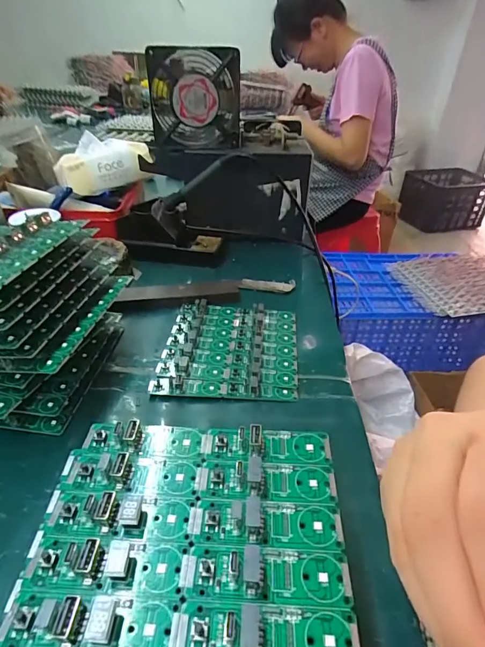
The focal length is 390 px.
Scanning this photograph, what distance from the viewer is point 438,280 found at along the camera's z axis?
1.165 metres

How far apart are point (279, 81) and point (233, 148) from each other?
213.1 centimetres

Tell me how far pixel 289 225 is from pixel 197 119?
7.89 inches

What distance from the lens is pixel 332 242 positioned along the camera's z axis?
1.529 meters

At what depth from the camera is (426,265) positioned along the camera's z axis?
1.246m

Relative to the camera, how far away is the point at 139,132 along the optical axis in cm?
115.7

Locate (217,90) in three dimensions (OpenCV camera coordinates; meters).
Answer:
(-0.033, -0.303, 0.507)

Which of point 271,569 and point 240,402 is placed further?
point 240,402

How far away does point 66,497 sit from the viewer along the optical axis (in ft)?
0.635

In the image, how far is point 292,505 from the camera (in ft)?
0.627

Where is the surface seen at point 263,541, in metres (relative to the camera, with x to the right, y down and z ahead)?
(0.009, 0.100, 0.178)

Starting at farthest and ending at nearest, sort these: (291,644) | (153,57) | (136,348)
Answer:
(153,57), (136,348), (291,644)

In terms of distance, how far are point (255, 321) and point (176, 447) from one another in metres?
0.238

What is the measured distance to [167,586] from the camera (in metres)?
0.163

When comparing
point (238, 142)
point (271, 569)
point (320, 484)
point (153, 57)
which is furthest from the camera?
point (238, 142)

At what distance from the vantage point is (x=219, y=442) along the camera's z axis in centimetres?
21.6

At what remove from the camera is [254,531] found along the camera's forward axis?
0.181 metres

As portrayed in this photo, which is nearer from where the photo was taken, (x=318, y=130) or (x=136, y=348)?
(x=136, y=348)

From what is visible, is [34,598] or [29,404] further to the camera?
[29,404]

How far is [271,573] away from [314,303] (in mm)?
374

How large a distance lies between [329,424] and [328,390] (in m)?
0.042

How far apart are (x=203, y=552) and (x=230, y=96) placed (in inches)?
20.87

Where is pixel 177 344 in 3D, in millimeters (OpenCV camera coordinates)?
(-68, 22, 406)
